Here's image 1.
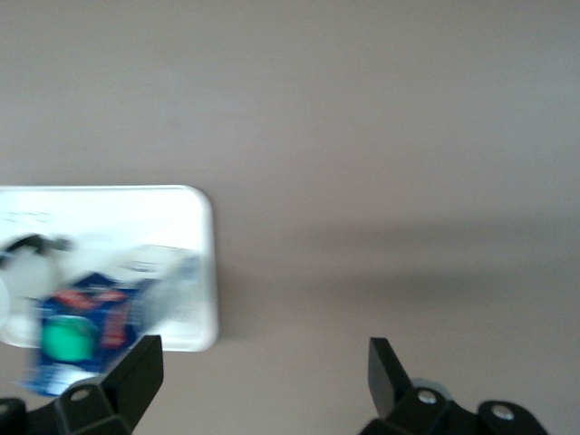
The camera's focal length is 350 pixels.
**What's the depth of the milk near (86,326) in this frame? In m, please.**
Approximately 0.261 metres.

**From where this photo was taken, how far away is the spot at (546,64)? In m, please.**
Approximately 0.387 metres.

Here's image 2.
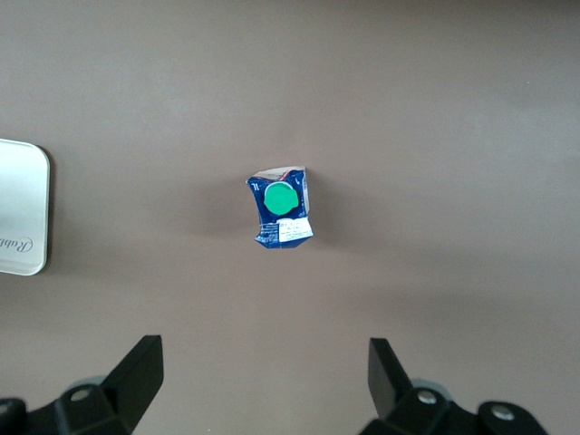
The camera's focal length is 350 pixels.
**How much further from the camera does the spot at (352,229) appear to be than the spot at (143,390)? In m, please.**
Approximately 0.429 metres.

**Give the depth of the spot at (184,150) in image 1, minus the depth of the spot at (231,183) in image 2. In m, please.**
-0.121 metres.

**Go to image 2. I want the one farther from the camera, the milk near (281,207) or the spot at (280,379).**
The spot at (280,379).

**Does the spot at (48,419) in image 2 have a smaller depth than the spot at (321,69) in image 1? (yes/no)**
Yes.

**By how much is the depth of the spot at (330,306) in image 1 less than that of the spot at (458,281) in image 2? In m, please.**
0.116 metres.

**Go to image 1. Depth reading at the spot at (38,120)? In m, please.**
Approximately 0.442 metres.

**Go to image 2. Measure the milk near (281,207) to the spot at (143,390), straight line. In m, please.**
Approximately 0.242 metres.

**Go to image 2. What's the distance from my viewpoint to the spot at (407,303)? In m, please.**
Approximately 0.575 metres.

